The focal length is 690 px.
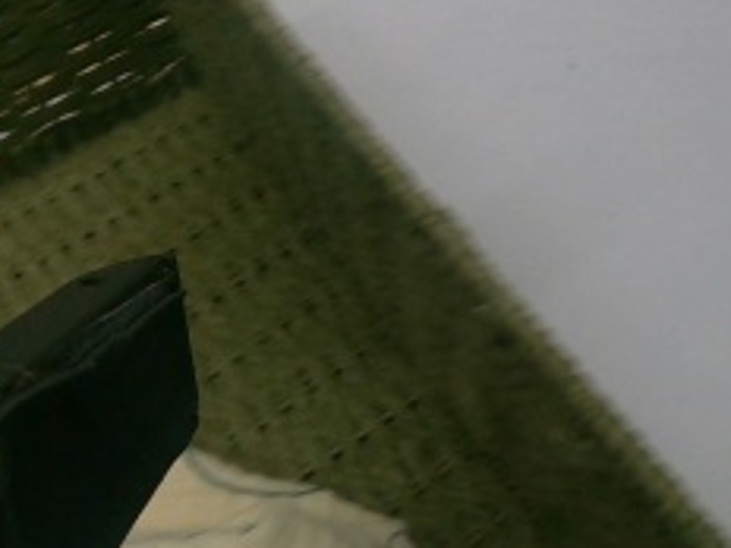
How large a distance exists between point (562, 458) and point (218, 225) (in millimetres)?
180

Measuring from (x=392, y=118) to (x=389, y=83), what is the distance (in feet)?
0.063

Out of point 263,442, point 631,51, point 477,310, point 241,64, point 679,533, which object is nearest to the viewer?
point 679,533

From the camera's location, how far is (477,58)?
307 millimetres

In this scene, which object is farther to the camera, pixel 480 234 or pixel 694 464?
pixel 480 234

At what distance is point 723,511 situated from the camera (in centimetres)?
20.9

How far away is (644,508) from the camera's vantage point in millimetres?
113

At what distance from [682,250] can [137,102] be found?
0.236 metres

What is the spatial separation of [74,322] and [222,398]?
176 mm

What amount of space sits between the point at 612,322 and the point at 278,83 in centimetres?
14.5

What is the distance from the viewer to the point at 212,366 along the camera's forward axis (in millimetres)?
254

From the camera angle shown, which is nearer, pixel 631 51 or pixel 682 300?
pixel 682 300

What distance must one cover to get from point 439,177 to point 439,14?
91 millimetres

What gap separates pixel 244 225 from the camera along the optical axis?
10.97 inches

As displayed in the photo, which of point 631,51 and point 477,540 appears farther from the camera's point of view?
point 631,51

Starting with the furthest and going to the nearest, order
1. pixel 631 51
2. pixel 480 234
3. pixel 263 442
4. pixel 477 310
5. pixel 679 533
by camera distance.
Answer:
pixel 631 51 > pixel 480 234 > pixel 263 442 > pixel 477 310 > pixel 679 533

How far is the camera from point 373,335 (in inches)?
9.83

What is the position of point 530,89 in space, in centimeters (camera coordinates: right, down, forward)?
(7.3, -8.1, 29.5)

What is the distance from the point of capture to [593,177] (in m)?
0.271

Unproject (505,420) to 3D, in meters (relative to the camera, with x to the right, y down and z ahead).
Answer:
(0.035, 0.037, 0.168)

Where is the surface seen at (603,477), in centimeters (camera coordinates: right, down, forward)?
(4.5, 3.9, 12.4)

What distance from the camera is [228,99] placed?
0.277 meters

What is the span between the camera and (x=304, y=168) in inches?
8.45
